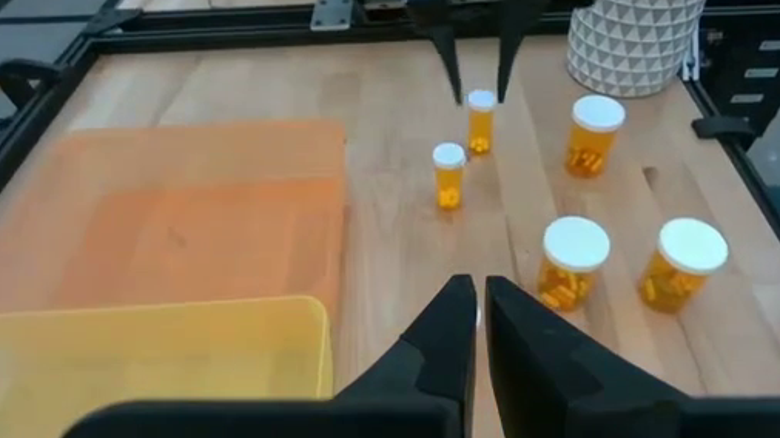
How far should you strafe to line up with the small bottle at (577, 239)?
Probably 9 cm to the right.
Forward gap along the tool axis between gripper tips and the small bottle at (577, 239)?
22 cm forward.
